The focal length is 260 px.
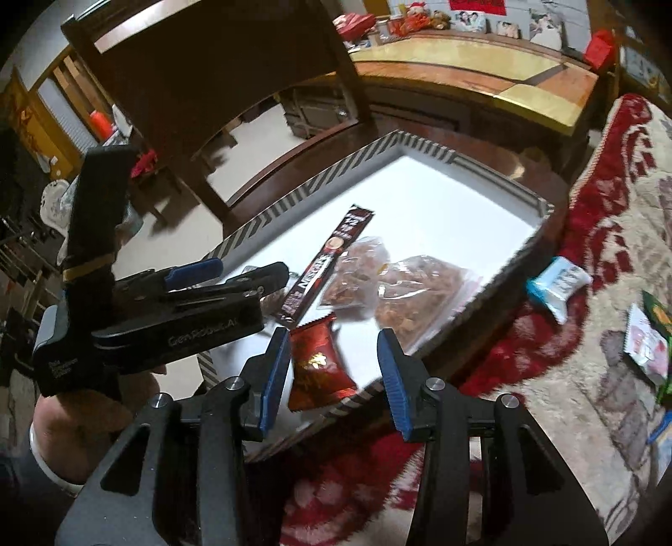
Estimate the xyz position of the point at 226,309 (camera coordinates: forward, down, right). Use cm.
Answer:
(10.5, 1.5, -4.6)

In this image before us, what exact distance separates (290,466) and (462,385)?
0.15 meters

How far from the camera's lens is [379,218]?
26.7 centimetres

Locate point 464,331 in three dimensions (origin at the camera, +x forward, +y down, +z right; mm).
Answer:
(175, 43, 99)

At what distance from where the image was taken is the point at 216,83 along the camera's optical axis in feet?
0.89

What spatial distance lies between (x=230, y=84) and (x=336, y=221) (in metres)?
0.27

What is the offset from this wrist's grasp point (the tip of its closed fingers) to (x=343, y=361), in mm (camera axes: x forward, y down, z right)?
(67, 32, 7)

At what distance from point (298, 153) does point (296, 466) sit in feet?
1.49

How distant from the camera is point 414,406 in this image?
0.235 feet

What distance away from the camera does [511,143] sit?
399mm

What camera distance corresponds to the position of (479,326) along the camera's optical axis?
0.571 ft

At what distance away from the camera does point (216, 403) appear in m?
0.07

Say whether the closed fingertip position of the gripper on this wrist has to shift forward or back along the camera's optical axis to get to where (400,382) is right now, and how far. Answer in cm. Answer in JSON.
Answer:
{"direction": "back", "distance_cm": 4.6}

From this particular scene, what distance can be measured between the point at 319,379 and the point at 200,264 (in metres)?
0.14

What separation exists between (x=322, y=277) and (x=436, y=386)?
0.17 m

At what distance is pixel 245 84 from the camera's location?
296 millimetres

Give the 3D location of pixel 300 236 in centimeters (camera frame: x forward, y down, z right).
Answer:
(29.1, -4.3, -3.7)

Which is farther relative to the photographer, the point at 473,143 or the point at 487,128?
the point at 487,128

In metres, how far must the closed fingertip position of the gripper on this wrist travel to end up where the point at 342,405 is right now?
0.04

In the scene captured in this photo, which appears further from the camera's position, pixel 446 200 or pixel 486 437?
pixel 446 200

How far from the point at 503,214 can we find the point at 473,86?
0.38 metres

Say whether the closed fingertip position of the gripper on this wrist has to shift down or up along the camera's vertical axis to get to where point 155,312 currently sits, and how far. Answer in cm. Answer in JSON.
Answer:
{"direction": "up", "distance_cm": 2.0}

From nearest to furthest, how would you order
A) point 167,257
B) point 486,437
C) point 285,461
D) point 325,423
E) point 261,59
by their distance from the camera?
point 486,437, point 325,423, point 285,461, point 261,59, point 167,257

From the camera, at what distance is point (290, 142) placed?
4.679ft

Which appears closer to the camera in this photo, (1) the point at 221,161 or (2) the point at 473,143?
(2) the point at 473,143

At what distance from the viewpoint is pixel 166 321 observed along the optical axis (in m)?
0.09

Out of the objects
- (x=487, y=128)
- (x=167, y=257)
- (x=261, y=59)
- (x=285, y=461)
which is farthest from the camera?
(x=167, y=257)
